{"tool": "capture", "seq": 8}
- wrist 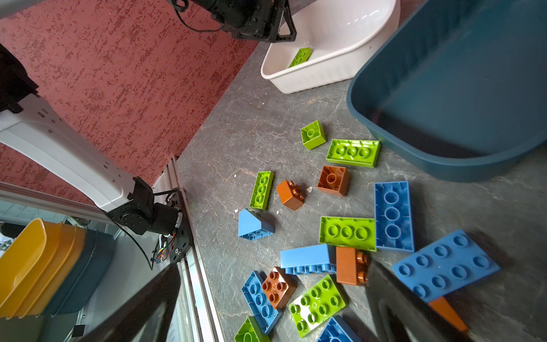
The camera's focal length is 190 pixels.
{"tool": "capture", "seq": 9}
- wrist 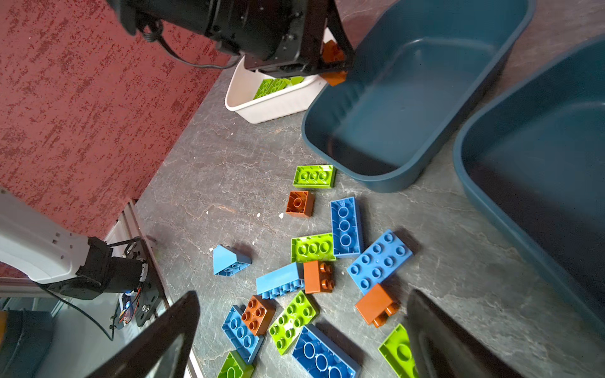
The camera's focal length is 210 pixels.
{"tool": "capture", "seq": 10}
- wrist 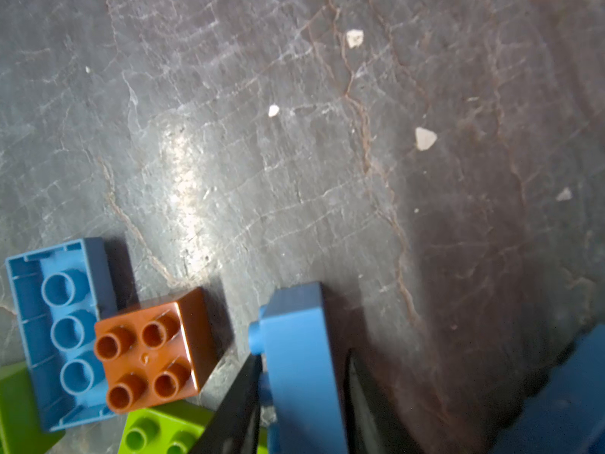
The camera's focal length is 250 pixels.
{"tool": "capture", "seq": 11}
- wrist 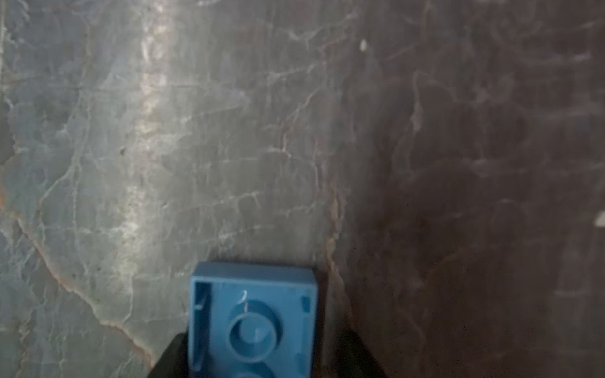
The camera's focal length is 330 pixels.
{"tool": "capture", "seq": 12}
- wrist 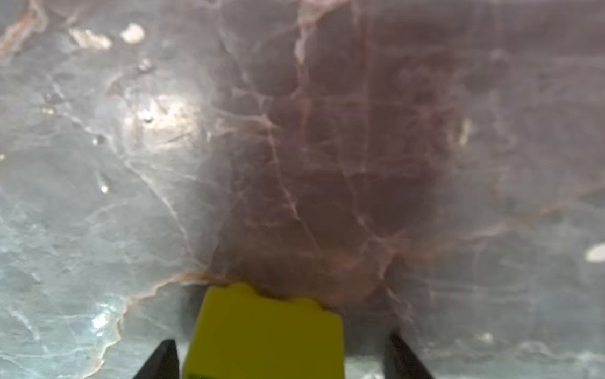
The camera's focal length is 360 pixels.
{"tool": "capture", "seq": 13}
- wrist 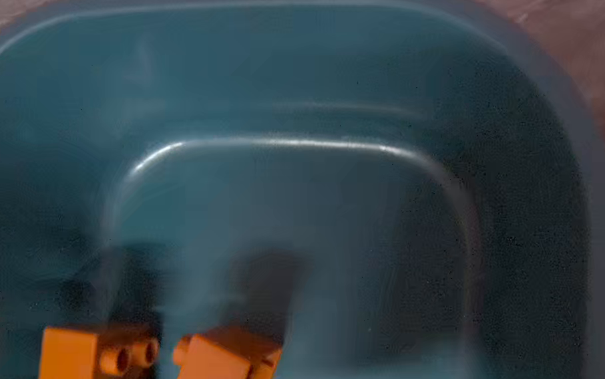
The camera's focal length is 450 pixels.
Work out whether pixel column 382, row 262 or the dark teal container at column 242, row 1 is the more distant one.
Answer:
pixel column 382, row 262
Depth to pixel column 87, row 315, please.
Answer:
roughly 6.4 in
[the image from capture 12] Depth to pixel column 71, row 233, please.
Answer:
roughly 3.4 in
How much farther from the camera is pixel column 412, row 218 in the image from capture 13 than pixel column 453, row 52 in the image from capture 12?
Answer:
3.3 in
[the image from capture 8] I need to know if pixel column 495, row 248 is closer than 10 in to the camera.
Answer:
yes
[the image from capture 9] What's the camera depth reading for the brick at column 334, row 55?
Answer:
roughly 9.2 in
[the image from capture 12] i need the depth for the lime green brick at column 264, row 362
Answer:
roughly 2.9 in
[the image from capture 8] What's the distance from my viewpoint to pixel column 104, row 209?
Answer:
roughly 13.9 in
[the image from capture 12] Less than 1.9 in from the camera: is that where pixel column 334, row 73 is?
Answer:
no
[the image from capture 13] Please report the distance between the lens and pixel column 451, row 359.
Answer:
roughly 5.3 in
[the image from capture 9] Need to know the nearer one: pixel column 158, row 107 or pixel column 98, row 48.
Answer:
pixel column 98, row 48
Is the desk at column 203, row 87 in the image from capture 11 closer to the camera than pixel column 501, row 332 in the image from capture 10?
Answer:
yes
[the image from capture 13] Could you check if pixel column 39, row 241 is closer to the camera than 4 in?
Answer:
no
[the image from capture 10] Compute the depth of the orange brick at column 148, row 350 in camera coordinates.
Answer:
roughly 3.5 in
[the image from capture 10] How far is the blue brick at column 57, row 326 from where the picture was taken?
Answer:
roughly 3.9 in
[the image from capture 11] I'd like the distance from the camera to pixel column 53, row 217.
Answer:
roughly 3.4 in
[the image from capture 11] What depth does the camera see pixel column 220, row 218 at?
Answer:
roughly 3.6 in
